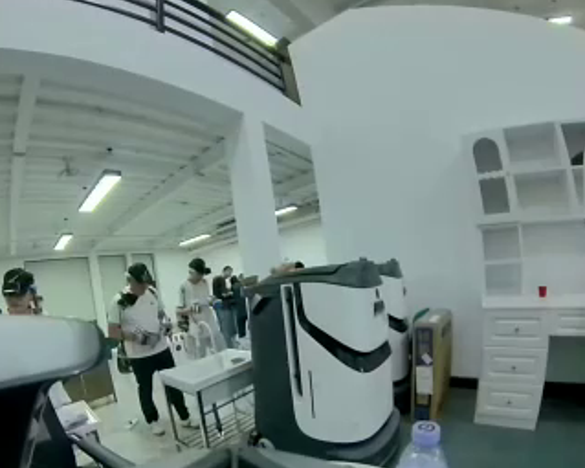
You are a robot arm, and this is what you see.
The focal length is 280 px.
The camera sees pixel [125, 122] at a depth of 7.2 feet.
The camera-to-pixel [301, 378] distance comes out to 3.8 feet.
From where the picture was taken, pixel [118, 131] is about 7.4 feet away.
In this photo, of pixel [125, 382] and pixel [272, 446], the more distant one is pixel [125, 382].
